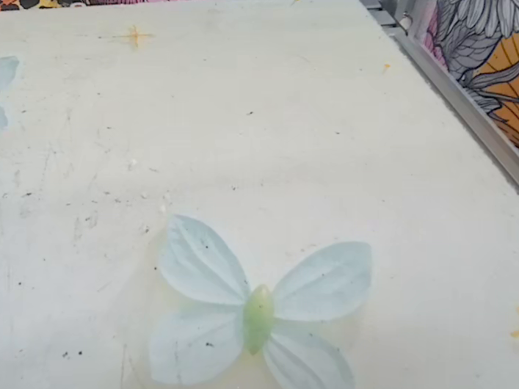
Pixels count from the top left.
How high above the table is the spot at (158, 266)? 0.0 cm
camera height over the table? 19.4 cm
